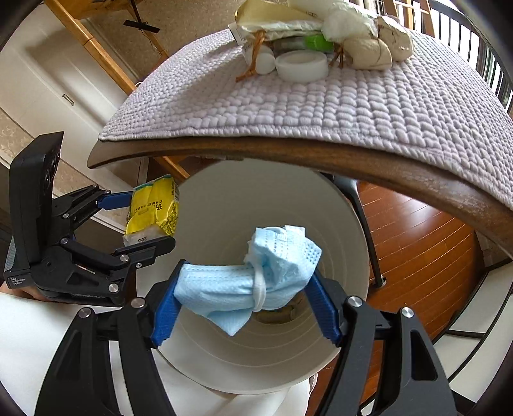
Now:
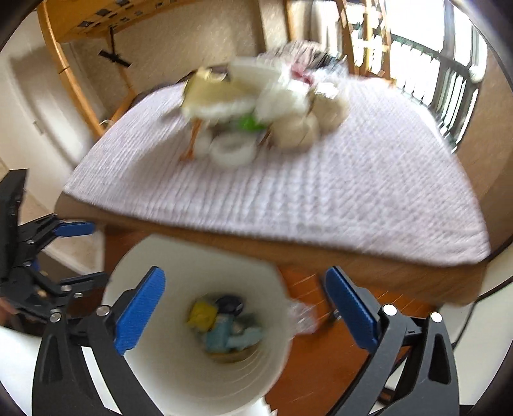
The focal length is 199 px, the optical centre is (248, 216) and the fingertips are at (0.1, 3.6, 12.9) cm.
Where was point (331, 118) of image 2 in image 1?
[399, 51]
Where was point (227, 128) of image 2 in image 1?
[291, 48]
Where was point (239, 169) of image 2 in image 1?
[311, 83]
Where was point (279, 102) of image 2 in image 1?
[350, 19]
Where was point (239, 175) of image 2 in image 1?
[313, 89]
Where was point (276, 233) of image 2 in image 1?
[373, 141]
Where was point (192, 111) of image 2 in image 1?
[251, 27]
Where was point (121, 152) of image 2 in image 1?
[163, 90]
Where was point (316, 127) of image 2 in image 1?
[389, 52]
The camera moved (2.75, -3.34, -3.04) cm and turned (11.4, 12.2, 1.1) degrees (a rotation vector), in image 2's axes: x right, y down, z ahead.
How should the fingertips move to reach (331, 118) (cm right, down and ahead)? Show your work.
In image 1: (399, 51)
Lens distortion: too large to triangulate
Depth ≈ 18.3 cm
Right of the camera ≈ 9.1 cm
Down from the camera ≈ -10.7 cm
Offset = (right, down, depth) - fingertips = (9.1, -10.7, 18.3) - (0.1, 3.6, 12.9) = (9.0, -14.3, 5.4) cm
Would closing now pinch that exact spot? no
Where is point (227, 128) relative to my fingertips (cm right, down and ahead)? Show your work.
In image 1: (291, 48)
Lens distortion: too large to triangulate
Depth ≈ 19.8 cm
Right of the camera ≈ -2.2 cm
Down from the camera ≈ -9.5 cm
Offset = (right, down, depth) - fingertips = (-2.2, -9.5, 19.8) - (0.1, 3.6, 12.9) = (-2.3, -13.1, 6.9) cm
Would closing now pinch that exact spot? no
